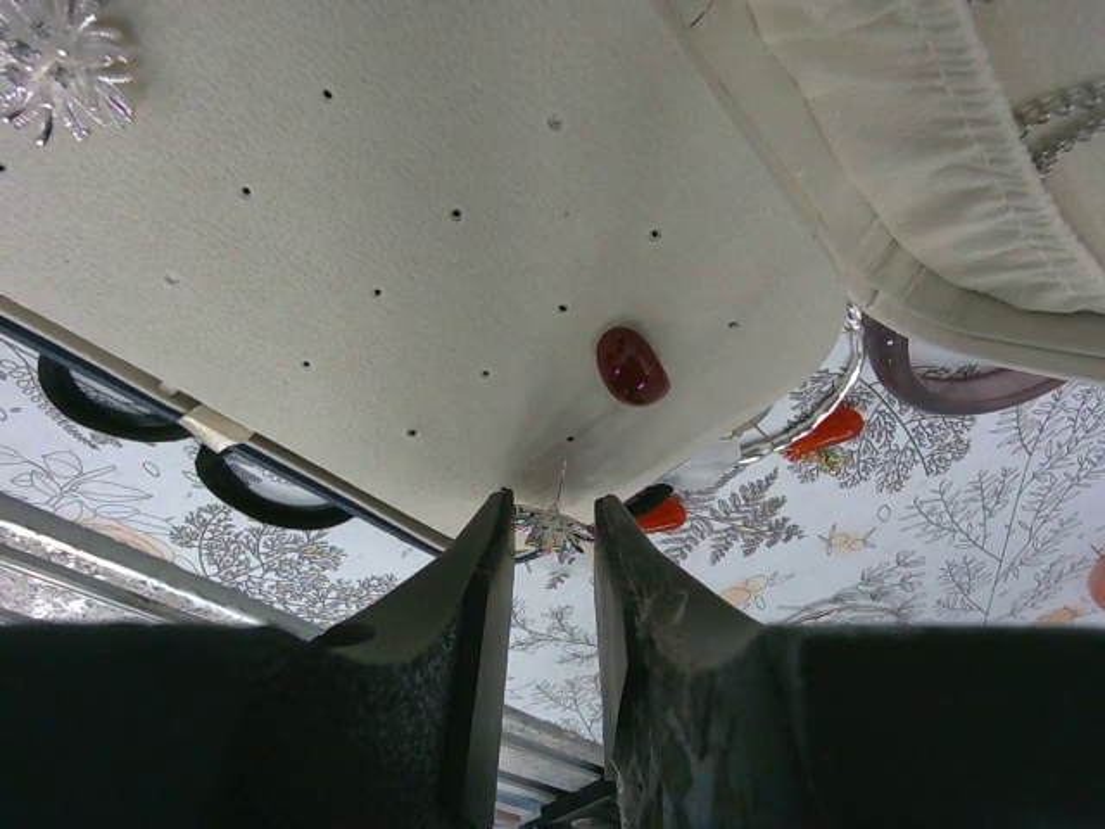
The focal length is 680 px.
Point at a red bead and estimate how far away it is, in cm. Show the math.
Location: (631, 370)
Opposite edges: (611, 331), (648, 403)
Size in pixels = √((648 − 611)² + (403 − 331)²) = 81 px
Actual size ≈ 1.6 cm
Distance = focal length × actual size ÷ size in pixels = 680 × 1.6 ÷ 81 = 13.4 cm
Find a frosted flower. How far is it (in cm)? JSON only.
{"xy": [63, 61], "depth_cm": 8.7}
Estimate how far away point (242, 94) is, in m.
0.092
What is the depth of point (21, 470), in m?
0.172
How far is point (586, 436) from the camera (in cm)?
14.3
